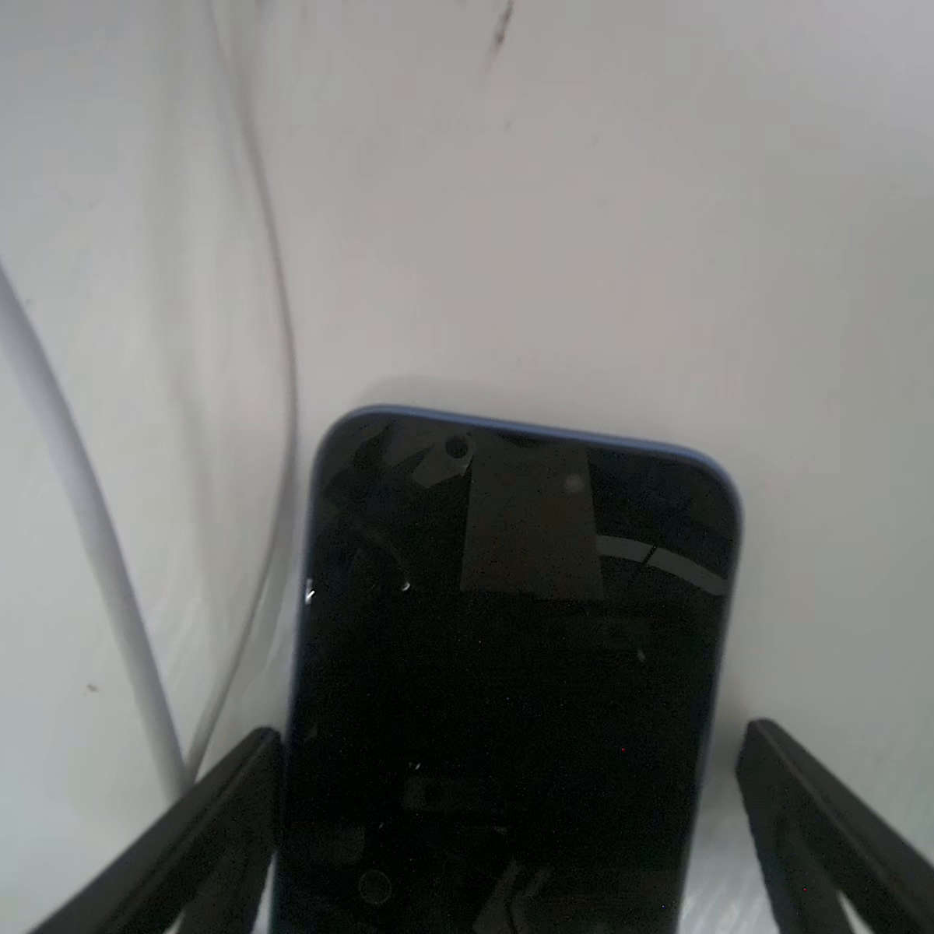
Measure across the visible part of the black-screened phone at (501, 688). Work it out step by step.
True span ≈ 7.3 cm
Edges: (294, 665), (712, 712)
Span in pixels = √((712 − 294)² + (712 − 665)²) = 421 px
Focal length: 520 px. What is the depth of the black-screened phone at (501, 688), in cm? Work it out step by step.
Depth = focal length × true span / span in pixels = 520 × 7.3 / 421 = 9.0 cm
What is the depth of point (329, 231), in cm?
9.6
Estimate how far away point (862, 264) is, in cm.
9.5
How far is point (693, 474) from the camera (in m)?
0.088
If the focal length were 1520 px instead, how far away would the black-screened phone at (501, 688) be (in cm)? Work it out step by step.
Depth = focal length × true span / span in pixels = 1520 × 7.3 / 421 = 26.4 cm
